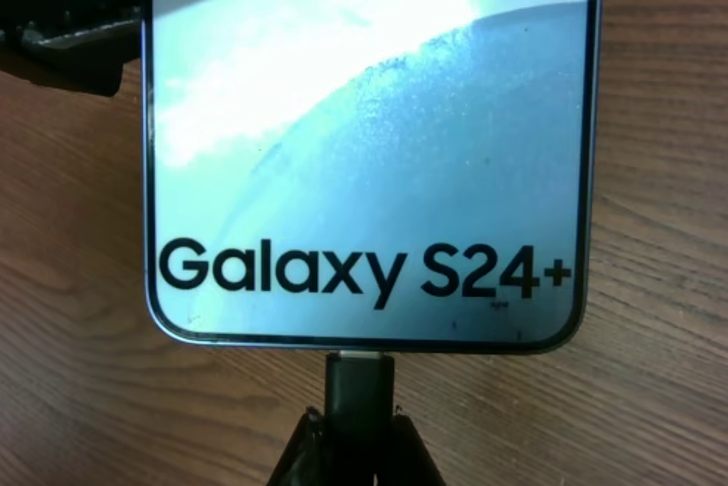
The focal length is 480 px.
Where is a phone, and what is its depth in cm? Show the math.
Position in the image: (368, 126)
Edges: (145, 176), (591, 176)
Apparent size = 591 - 145 = 446 px
Actual size ~ 6.9 cm
Depth = focal length * actual size / apparent size = 480 * 6.9 / 446 = 7.4 cm
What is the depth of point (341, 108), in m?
0.073
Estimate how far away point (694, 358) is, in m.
0.207
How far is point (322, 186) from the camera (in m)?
0.074
